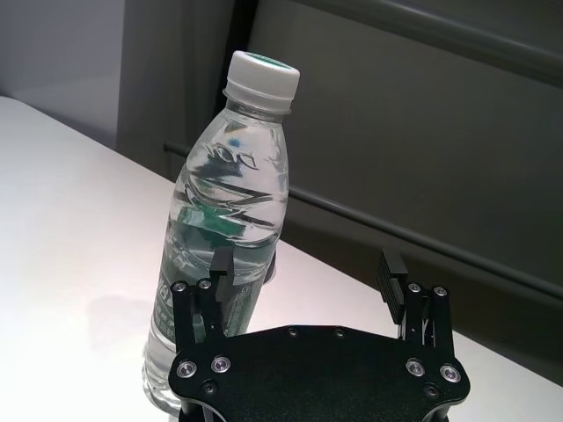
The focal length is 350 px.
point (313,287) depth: 39 centimeters
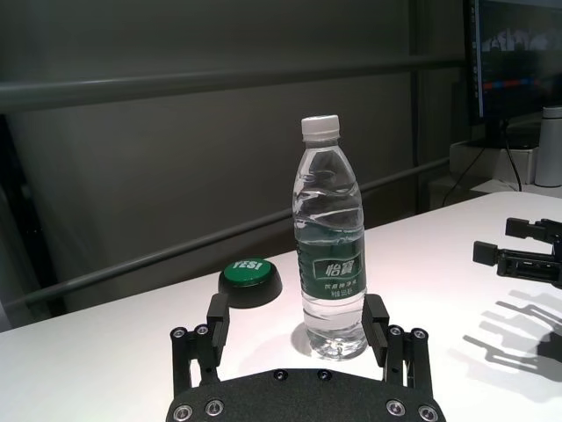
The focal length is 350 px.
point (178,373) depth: 13 centimeters
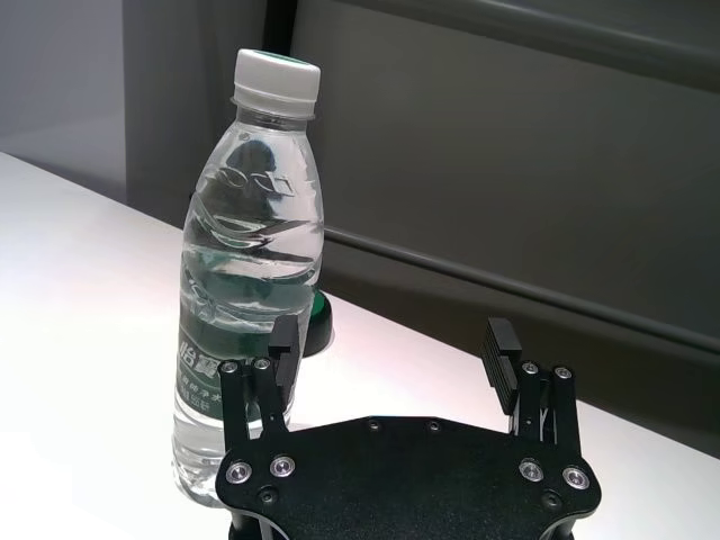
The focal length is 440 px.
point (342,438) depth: 11 centimeters
